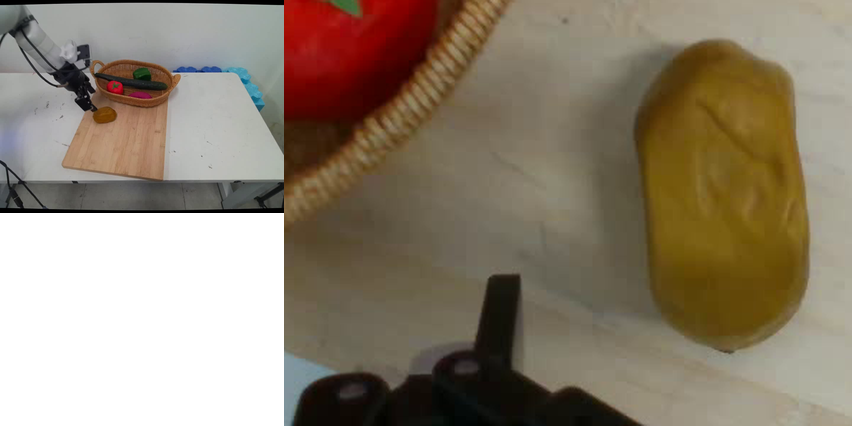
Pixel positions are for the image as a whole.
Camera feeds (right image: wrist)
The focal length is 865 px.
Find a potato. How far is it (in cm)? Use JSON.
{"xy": [726, 194], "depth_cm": 23.9}
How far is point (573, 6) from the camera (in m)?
0.293
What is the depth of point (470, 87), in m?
0.294
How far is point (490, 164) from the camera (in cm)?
29.1
